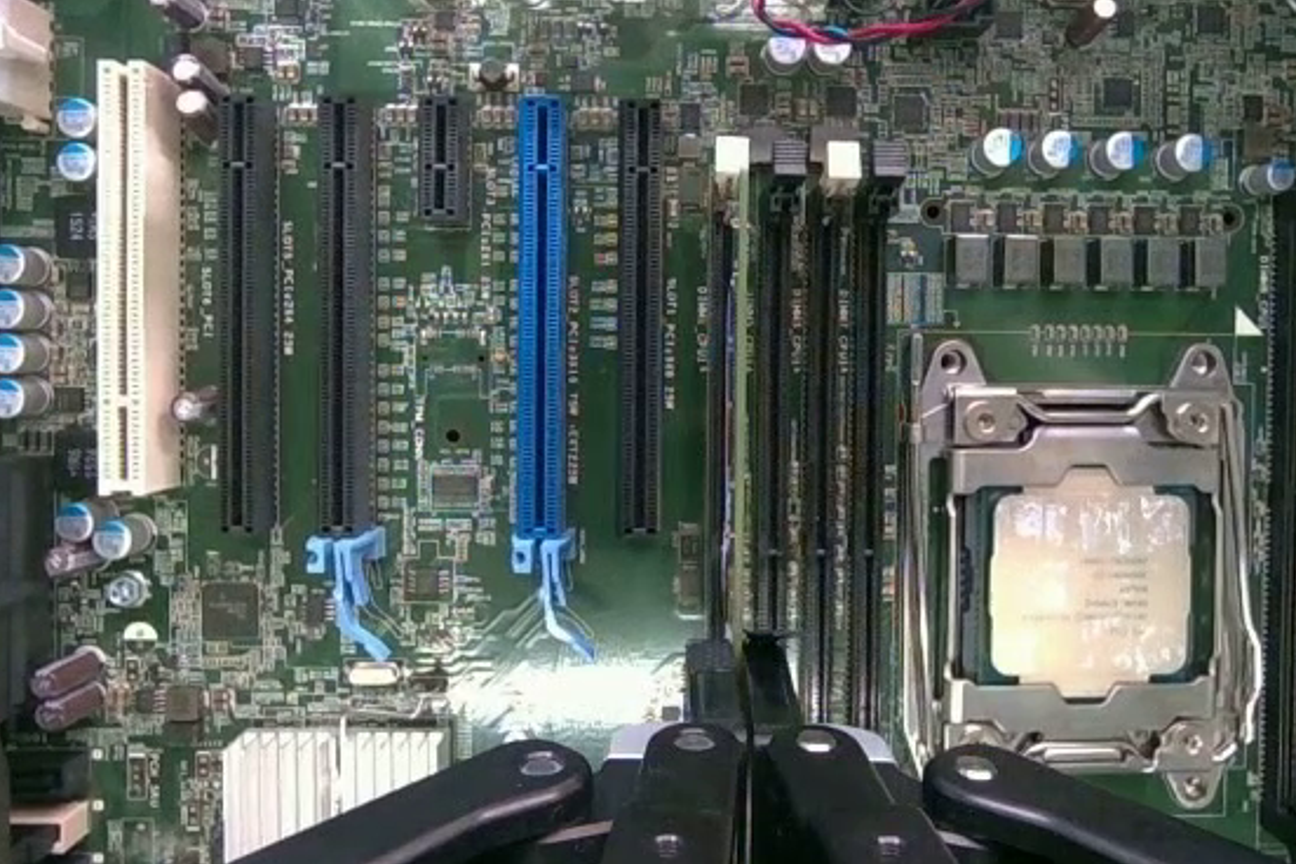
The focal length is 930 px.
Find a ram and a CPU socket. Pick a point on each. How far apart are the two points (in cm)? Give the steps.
Ram: at (731, 419), depth ≈ 19.5 cm
CPU socket: at (1085, 555), depth ≈ 19.6 cm
Offset across the image ≈ 8.1 cm
Depth offset = 19.6 - 19.5 = 0.1 cm
Straight-line distance = sqrt(offset across the image^2 + depth offset^2) = sqrt(8.1^2 + 0.1^2) = 8.1 cm
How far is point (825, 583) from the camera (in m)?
0.198
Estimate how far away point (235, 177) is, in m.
0.187
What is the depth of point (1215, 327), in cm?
20.2
